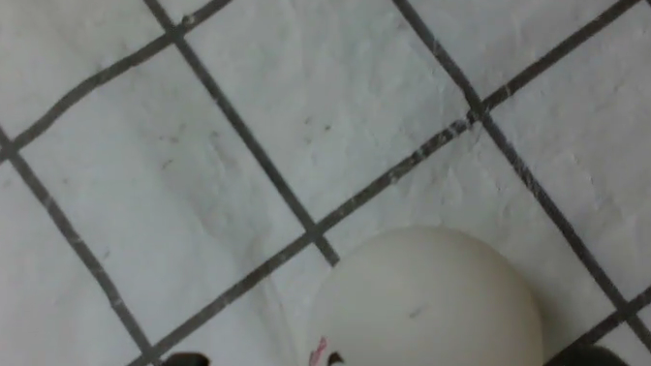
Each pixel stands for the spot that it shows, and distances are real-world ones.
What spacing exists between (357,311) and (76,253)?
0.06 m

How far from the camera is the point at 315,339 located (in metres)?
0.14

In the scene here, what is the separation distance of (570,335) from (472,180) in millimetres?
35

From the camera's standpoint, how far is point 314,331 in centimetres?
14.6

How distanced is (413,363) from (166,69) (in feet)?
0.25

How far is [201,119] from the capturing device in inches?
6.65

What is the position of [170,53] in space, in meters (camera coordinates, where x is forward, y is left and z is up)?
(0.170, 0.030, 0.025)

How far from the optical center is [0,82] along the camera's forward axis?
170 millimetres

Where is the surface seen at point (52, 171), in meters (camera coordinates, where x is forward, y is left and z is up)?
(0.169, 0.052, 0.002)

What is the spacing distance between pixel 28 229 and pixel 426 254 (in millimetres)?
77

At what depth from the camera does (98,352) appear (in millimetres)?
167

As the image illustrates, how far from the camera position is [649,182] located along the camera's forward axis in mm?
167

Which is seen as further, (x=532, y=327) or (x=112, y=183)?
(x=112, y=183)

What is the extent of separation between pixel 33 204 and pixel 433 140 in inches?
3.02

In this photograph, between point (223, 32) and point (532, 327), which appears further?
point (223, 32)

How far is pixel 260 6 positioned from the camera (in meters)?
0.17

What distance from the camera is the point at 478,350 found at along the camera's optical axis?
0.438 ft

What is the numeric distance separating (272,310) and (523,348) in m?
0.05

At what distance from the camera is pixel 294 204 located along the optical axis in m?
0.17

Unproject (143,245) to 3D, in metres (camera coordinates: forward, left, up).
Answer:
(0.168, 0.034, -0.012)
